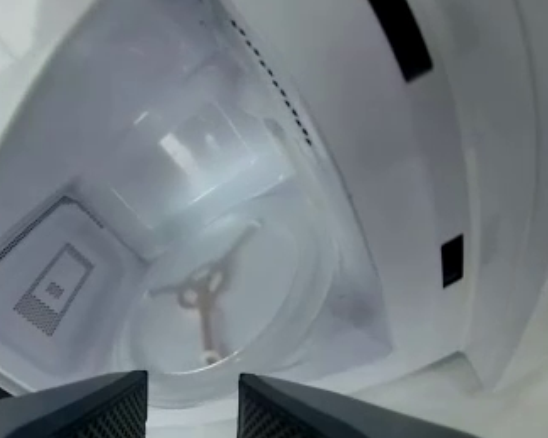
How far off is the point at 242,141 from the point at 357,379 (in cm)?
28.8

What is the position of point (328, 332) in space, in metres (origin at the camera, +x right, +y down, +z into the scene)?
(0.037, 0.068, 0.153)

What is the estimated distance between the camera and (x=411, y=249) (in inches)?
3.35

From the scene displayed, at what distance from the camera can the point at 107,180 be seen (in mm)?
310

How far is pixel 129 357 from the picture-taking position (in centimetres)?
21.5

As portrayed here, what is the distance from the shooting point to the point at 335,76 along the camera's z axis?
0.186ft

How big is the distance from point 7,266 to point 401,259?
12.35 inches

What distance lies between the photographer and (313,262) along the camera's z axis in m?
0.212

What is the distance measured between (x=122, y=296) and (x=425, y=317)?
33.9 centimetres

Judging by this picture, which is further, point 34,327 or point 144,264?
point 144,264

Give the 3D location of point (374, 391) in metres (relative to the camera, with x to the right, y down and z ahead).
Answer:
(0.074, 0.110, 0.152)

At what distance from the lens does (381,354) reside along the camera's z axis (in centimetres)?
12.5

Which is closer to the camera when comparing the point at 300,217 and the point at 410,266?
the point at 410,266

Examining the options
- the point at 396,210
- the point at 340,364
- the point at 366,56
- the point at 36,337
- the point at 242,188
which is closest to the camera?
the point at 366,56

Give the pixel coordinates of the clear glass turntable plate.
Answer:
(225, 296)

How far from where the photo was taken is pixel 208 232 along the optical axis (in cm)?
33.9

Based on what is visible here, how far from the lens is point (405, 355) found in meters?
0.122

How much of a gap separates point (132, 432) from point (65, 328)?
0.233 meters
